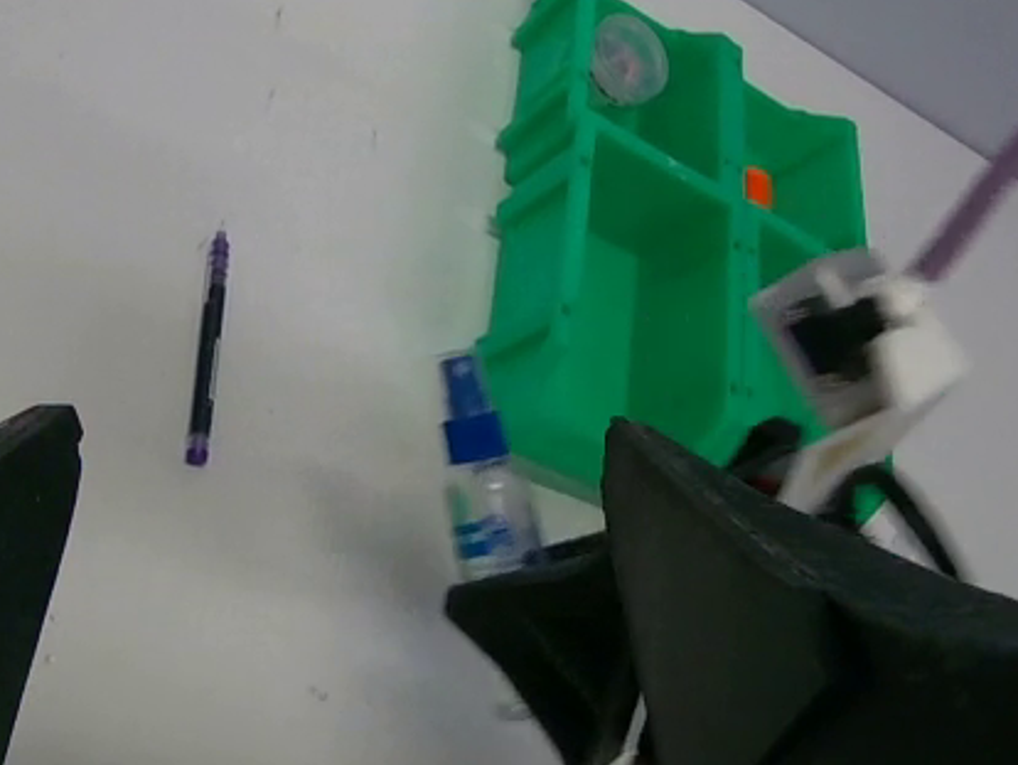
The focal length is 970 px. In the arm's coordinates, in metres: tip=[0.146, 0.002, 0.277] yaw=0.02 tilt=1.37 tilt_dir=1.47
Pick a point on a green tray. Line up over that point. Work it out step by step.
Green tray: pixel (571, 318)
Spot straight below the gripper: (1, 641)
Gap right in the image ~ 0.219 m
Gap up in the image ~ 0.155 m
Image right, in the arm's axes = (cos(yaw), sin(yaw)) = (cos(0.02), sin(0.02)) = (1.000, 0.020)
Image up, in the arm's axes = (-sin(yaw), cos(yaw)) = (-0.020, 1.000)
Move = gap right * image right + gap up * image up = 0.219 * (1.000, 0.020) + 0.155 * (-0.020, 1.000) = (0.216, 0.159) m
Target = tip + move = (0.146, 0.002) + (0.216, 0.159) = (0.362, 0.161) m
Distance to move = sqrt(0.216**2 + 0.159**2) = 0.268 m
Lined up to begin with (within 0.02 m)? 0.268 >= 0.02, so no
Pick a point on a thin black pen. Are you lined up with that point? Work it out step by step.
Thin black pen: pixel (207, 348)
Spot straight below the gripper: (1, 641)
Gap right in the image ~ 0.066 m
Gap up in the image ~ 0.133 m
Image right, in the arm's axes = (cos(yaw), sin(yaw)) = (cos(0.02), sin(0.02)) = (1.000, 0.020)
Image up, in the arm's axes = (-sin(yaw), cos(yaw)) = (-0.020, 1.000)
Move = gap right * image right + gap up * image up = 0.066 * (1.000, 0.020) + 0.133 * (-0.020, 1.000) = (0.063, 0.134) m
Target = tip + move = (0.146, 0.002) + (0.063, 0.134) = (0.209, 0.136) m
Distance to move = sqrt(0.063**2 + 0.134**2) = 0.148 m
Lined up (within 0.02 m)? 0.148 >= 0.02, so no
